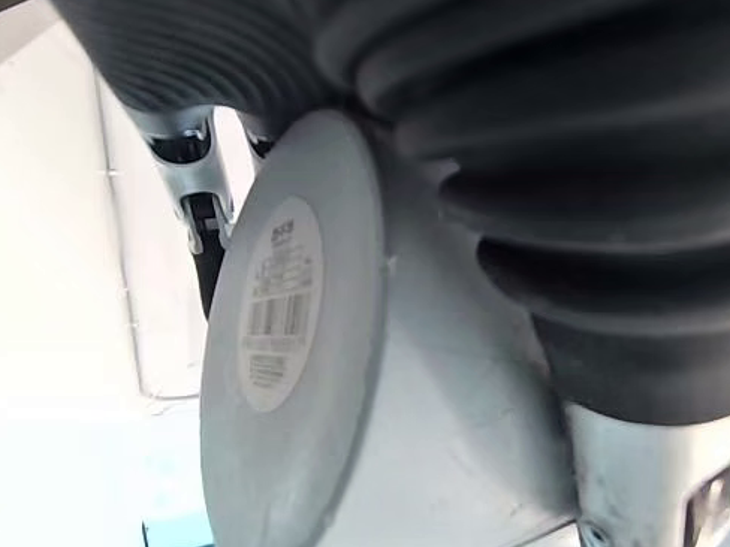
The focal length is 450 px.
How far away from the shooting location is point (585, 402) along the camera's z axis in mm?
67

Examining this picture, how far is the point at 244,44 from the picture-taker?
0.079m

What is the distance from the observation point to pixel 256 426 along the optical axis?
8.8cm

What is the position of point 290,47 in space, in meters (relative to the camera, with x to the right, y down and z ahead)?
(-0.012, -0.037, 0.078)

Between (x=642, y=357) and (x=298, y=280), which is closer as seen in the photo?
(x=642, y=357)

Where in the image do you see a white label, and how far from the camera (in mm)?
(274, 305), 89 mm

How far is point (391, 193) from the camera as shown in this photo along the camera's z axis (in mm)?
68

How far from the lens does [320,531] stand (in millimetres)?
69

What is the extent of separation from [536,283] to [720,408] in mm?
33

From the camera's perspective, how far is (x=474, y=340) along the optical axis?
6.9cm

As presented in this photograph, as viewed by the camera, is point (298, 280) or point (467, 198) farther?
point (298, 280)

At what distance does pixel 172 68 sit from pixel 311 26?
1.42 inches

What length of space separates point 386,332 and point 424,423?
0.016 meters

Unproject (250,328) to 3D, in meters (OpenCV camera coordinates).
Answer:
(-0.024, 0.011, 0.097)

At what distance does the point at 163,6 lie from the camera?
74mm

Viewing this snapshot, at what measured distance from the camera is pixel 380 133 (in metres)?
0.072

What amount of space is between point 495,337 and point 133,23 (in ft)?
0.248
